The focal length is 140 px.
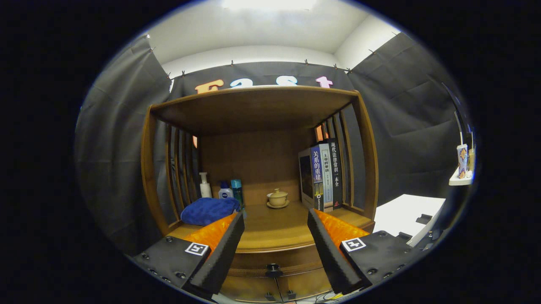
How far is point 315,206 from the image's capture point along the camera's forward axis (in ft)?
1.312

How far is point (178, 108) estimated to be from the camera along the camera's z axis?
0.287 meters

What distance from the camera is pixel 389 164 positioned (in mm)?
968

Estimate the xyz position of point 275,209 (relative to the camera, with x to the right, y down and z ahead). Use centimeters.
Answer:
(0.4, 23.4, 51.2)

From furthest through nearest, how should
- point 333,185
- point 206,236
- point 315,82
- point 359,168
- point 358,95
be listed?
point 315,82, point 359,168, point 333,185, point 358,95, point 206,236

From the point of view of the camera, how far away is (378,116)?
1.091 metres

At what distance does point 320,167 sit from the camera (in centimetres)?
41.6

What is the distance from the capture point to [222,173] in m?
0.589

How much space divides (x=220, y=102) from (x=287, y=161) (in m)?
0.417

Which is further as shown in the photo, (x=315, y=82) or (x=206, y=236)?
(x=315, y=82)

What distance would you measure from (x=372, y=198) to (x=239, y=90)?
0.451 metres

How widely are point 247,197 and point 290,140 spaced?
362mm

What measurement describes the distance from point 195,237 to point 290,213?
0.418m

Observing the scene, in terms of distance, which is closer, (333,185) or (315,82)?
(333,185)

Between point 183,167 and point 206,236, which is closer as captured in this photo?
point 206,236

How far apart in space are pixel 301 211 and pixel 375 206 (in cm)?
26.0

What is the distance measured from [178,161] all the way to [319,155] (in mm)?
471

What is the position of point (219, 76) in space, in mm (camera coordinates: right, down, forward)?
(-542, -931, 1074)

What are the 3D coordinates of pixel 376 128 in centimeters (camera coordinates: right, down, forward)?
(104.6, -34.0, 110.3)

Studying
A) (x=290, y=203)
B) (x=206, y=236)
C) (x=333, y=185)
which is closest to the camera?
(x=206, y=236)

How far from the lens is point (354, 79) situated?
1.346 metres

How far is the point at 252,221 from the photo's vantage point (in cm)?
40.1

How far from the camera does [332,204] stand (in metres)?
0.404
